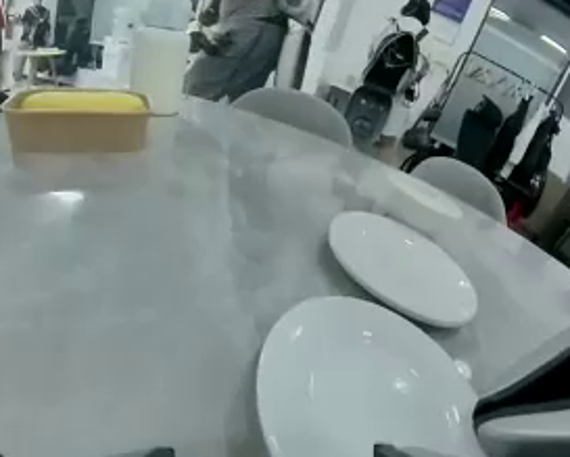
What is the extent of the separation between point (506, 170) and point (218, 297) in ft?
10.23

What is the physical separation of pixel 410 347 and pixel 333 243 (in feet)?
0.35

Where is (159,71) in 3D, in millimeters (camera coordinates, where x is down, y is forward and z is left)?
(-247, 456, 187)

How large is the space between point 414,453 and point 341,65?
3.40 metres

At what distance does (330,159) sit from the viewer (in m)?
0.54

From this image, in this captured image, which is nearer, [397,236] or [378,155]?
[397,236]

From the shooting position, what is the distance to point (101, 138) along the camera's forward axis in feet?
1.04

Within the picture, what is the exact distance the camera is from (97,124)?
308 millimetres

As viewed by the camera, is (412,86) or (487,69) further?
(487,69)

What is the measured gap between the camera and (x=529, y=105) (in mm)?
2410

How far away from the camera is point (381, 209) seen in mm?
413

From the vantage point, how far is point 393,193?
0.36m

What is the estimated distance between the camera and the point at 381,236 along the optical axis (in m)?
0.32

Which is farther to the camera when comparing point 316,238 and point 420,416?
point 316,238

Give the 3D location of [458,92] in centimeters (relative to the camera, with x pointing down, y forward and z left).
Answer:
(-132.8, 276.5, -161.1)

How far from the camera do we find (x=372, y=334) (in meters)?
0.19

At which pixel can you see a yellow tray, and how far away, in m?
(78,117), 0.294 m

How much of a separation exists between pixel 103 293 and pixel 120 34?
4.67 meters
